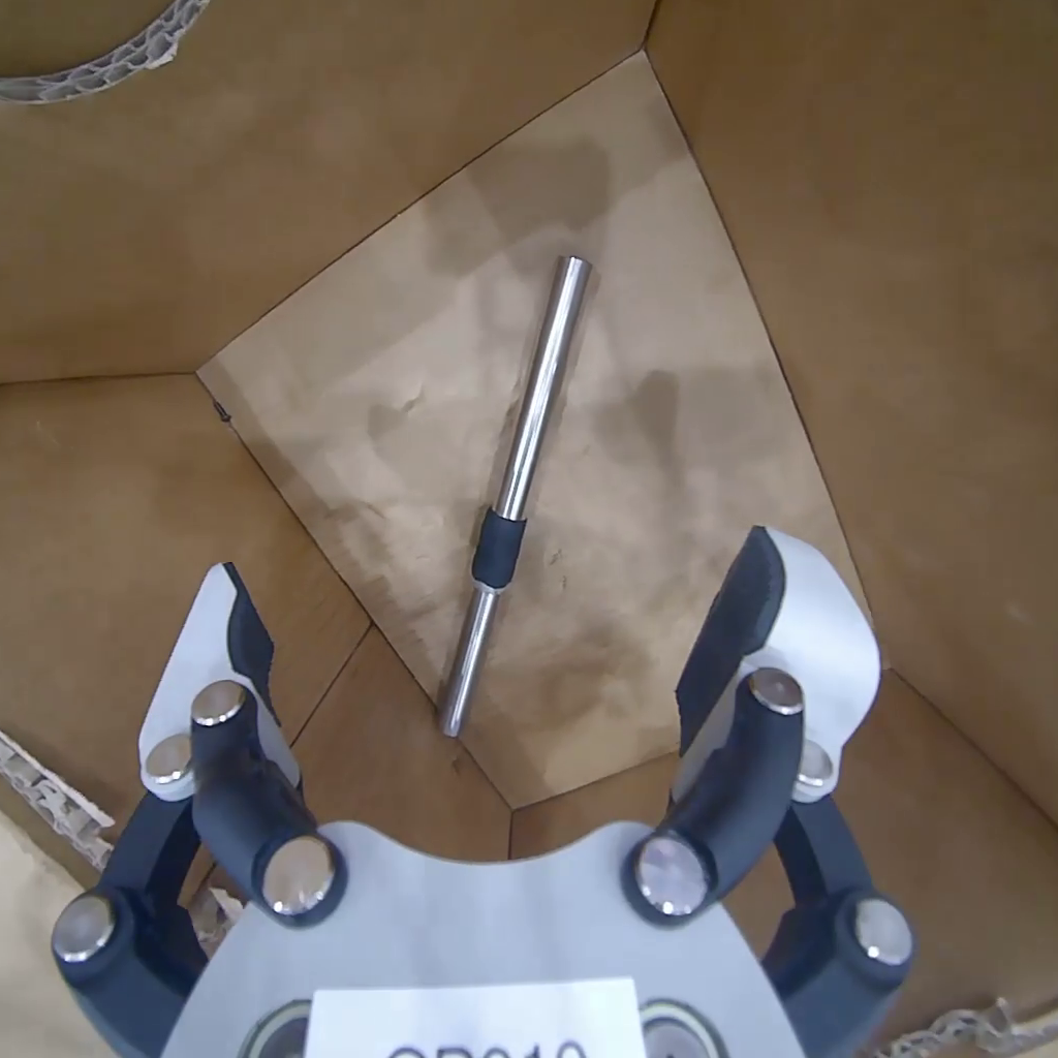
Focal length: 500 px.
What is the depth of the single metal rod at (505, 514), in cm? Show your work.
True size ≈ 23.2 cm
Opposite edges: (449, 737), (572, 256)
Size in the image = √((572 − 449)² + (737 − 256)²) = 496 px
Depth = focal length × true size / size in the image = 500 × 23.2 / 496 = 23.4 cm
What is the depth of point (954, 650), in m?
0.170
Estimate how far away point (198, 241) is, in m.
0.139
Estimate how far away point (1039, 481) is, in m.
0.099
